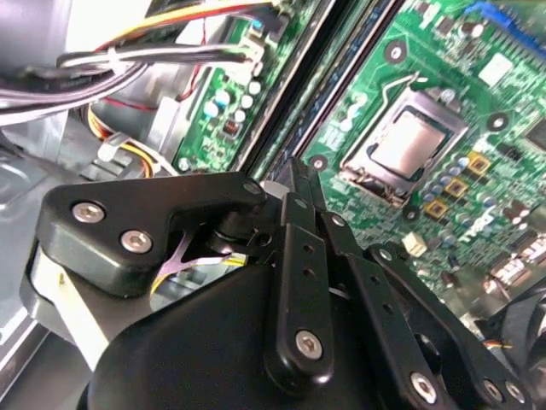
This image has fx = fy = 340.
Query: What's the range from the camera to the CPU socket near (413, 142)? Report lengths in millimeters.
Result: Around 198 millimeters.
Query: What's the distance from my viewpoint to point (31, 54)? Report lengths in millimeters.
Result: Around 203 millimeters.
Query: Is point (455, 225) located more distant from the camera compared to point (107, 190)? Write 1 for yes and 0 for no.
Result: 1
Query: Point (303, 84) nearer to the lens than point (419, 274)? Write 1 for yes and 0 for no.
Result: 1
